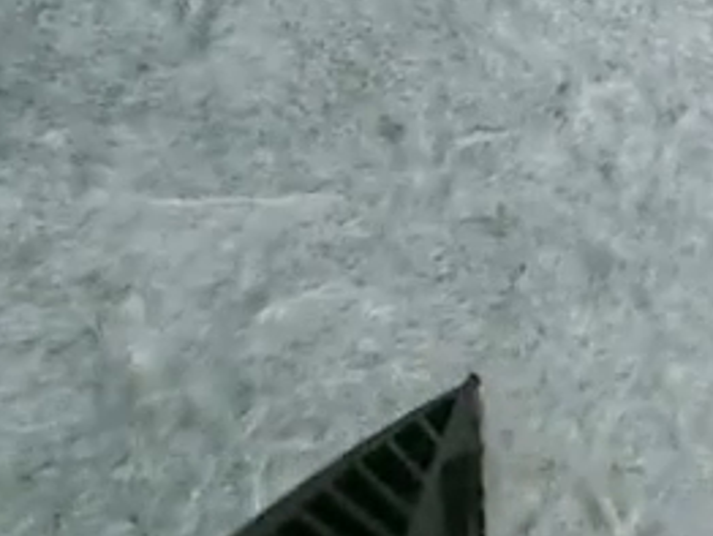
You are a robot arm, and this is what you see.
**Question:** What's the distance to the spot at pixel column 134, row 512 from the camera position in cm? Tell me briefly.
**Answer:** Its depth is about 22.4 centimeters.

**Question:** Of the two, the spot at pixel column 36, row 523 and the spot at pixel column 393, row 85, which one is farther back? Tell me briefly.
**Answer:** The farther one is the spot at pixel column 393, row 85.

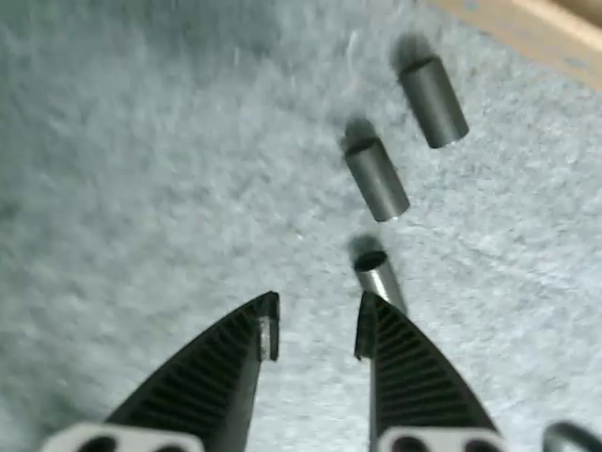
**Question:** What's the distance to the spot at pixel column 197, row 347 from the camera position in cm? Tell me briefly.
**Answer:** Its depth is about 10.0 centimeters.

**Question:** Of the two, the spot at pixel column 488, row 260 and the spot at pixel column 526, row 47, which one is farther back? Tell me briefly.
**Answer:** The farther one is the spot at pixel column 488, row 260.

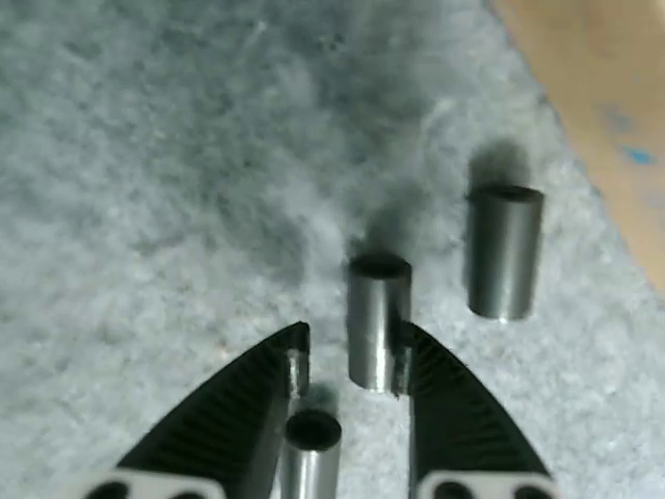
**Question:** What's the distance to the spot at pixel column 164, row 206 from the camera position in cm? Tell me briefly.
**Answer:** Its depth is about 13.2 centimeters.

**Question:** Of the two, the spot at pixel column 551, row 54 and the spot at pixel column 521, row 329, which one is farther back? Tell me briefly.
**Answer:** The farther one is the spot at pixel column 521, row 329.

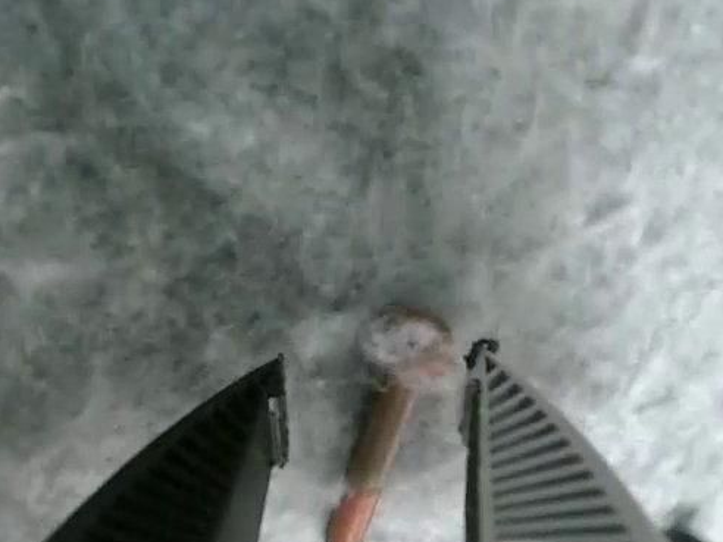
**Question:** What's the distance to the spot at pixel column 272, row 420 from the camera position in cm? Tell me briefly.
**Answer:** Its depth is about 12.1 centimeters.

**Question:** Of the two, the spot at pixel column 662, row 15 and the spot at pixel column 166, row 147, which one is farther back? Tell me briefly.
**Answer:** The farther one is the spot at pixel column 662, row 15.

